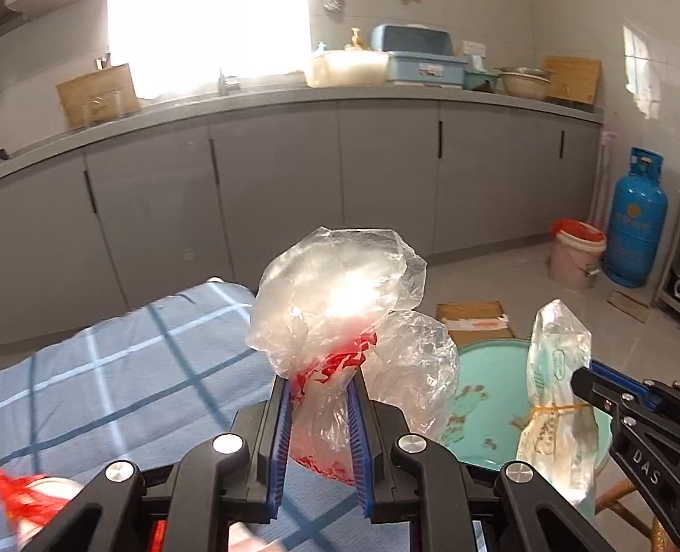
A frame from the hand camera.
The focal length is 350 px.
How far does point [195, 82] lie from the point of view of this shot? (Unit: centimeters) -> 133.2 cm
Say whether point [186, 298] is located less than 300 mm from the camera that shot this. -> no
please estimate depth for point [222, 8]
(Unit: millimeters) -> 1211 mm
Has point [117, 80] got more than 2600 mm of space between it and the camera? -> no
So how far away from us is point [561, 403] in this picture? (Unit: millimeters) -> 174 mm
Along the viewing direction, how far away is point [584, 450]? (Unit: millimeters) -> 155 mm
